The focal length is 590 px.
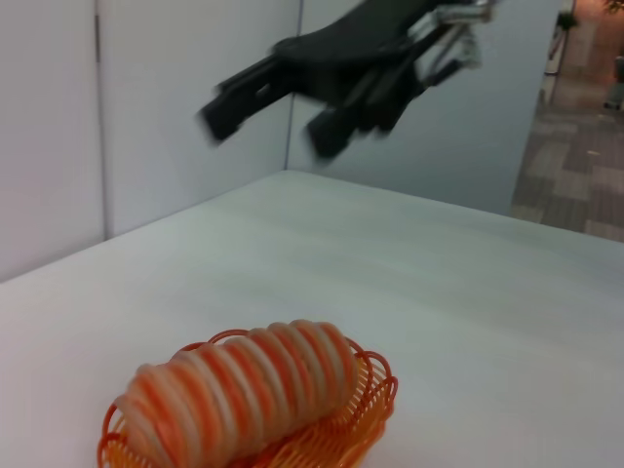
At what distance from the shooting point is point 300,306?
0.509 metres

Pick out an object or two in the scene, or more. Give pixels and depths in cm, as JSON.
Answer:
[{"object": "bread", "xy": [234, 385], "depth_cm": 29.8}, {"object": "basket", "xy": [382, 390], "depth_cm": 38.0}]

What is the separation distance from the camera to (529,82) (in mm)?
828

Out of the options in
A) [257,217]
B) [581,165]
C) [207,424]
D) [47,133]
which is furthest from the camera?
[581,165]

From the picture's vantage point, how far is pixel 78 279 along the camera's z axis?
51.6cm

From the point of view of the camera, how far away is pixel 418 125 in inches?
34.59

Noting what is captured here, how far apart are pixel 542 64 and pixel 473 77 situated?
9.1 cm

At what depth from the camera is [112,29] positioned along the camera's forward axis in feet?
1.760

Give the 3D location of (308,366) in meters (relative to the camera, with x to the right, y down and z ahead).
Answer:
(0.002, 0.072, 0.330)

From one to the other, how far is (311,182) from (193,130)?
247 millimetres

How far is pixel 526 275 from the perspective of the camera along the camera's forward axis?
2.058 feet

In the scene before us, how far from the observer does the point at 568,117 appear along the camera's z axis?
4.355m

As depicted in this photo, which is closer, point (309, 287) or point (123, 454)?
point (123, 454)

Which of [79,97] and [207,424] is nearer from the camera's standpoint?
[207,424]

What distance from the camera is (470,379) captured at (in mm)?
433

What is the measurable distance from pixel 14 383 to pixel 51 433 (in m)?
0.058

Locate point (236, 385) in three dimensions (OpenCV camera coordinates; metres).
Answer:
(-0.035, 0.075, 0.299)

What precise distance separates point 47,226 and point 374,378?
315 mm
